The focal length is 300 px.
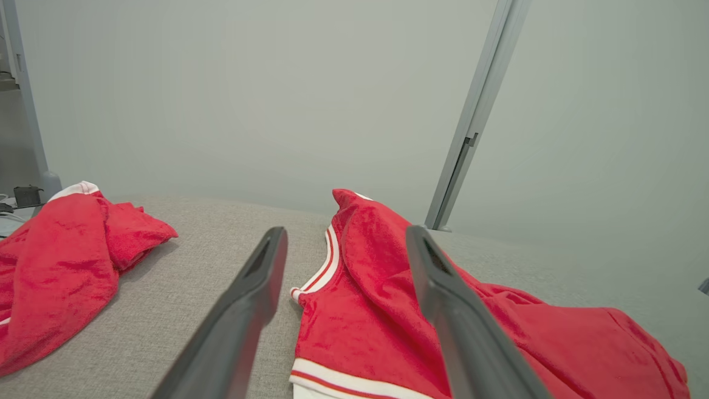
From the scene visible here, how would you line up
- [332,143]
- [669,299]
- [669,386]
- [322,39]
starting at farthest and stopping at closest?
[332,143] > [322,39] > [669,299] > [669,386]

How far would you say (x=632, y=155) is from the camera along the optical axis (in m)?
0.750

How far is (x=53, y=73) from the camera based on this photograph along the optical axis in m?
0.598

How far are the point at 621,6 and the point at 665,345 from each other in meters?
0.679

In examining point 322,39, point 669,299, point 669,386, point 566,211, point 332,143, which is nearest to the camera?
point 669,386

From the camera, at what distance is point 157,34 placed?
0.587 meters

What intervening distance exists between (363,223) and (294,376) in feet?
0.605

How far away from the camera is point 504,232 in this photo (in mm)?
837

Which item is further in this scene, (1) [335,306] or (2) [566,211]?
(2) [566,211]

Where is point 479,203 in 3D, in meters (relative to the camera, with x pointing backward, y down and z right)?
(-0.799, 0.011, 0.332)

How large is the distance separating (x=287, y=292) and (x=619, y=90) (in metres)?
0.862

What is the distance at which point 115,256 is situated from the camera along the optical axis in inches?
10.08

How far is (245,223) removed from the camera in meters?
0.410

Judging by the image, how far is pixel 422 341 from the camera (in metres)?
0.237

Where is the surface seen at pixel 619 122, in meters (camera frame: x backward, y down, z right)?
(-0.717, -0.188, 0.645)

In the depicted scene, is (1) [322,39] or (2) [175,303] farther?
(1) [322,39]

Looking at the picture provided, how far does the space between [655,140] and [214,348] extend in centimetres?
105.6

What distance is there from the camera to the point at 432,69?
653mm

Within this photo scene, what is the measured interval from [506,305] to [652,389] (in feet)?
0.501

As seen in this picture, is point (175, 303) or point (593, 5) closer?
point (175, 303)

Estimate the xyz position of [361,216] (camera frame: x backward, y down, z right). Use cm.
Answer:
(-35.6, 2.0, 0.8)

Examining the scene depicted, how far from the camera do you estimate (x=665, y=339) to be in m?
0.330

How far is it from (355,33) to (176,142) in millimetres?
458
